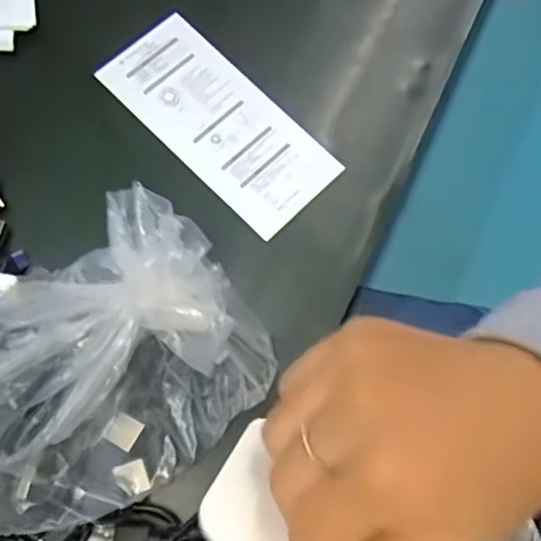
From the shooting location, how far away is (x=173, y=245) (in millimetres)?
224

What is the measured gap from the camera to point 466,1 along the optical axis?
1.127ft

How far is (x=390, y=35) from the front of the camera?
336 millimetres

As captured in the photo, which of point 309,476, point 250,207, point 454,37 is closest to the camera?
point 309,476

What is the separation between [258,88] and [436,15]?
106 millimetres

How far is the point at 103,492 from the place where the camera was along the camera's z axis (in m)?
0.228

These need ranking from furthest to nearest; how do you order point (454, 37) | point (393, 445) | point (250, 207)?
point (454, 37), point (250, 207), point (393, 445)

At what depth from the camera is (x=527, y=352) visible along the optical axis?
8.30 inches

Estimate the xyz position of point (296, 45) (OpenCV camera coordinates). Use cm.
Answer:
(1.4, -11.8, 33.5)

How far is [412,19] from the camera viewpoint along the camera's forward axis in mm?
338

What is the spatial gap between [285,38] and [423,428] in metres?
0.230

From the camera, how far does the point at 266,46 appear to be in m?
0.330

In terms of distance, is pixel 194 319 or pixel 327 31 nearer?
pixel 194 319

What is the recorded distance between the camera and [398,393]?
0.623 feet

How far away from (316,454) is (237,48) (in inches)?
8.56

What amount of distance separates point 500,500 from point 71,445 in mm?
145

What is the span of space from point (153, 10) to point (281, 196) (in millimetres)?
120

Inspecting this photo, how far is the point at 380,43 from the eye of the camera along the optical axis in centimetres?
33.4

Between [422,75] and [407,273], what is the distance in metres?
1.937

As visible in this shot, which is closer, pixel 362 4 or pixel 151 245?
pixel 151 245

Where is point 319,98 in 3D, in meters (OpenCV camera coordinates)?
(0.025, -0.088, 0.325)

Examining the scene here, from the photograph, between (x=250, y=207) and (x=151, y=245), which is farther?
(x=250, y=207)

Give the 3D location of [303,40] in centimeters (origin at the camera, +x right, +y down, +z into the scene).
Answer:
(1.8, -12.2, 33.8)
